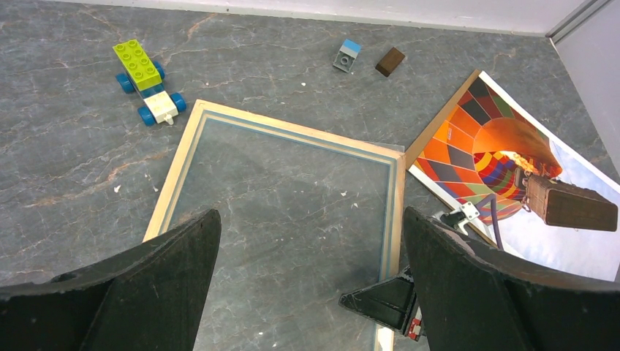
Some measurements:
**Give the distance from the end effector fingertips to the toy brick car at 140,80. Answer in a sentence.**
Distance from the claw tips to the toy brick car at 140,80 is estimated at 371mm.

